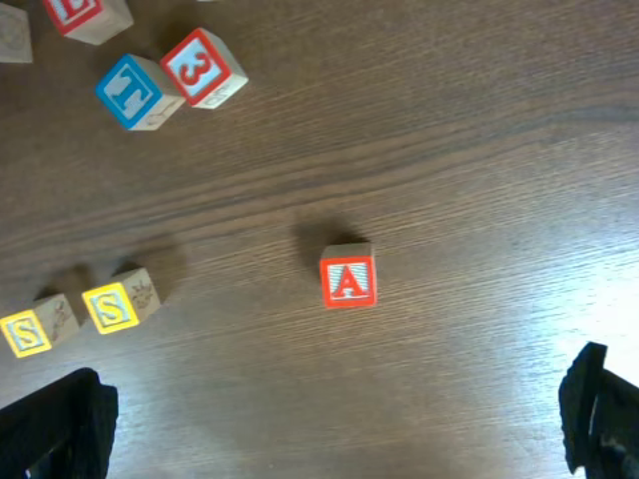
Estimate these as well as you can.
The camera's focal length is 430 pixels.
measured distance the surface at (218, 91) to the surface at (148, 36):
0.064 m
measured distance the surface at (479, 193) to the surface at (324, 252):
0.100 m
measured distance the surface at (507, 95) to the surface at (8, 385):
0.419 m
the surface at (8, 385) distance to camera:
0.341 m
range to the surface at (507, 95):
0.244 m
the surface at (479, 193) depth (from camera):
0.259 m
estimated depth of the surface at (148, 36):
0.262 m
